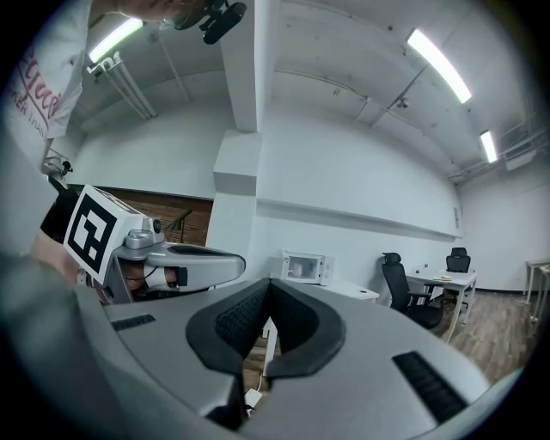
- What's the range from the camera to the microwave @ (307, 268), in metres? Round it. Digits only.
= 1.07
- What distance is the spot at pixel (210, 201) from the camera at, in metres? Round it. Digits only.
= 1.35
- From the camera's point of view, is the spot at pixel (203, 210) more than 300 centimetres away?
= No
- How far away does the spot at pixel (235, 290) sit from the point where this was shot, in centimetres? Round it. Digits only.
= 8
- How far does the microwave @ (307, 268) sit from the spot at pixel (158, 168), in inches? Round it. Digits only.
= 81
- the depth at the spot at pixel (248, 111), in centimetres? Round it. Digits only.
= 96
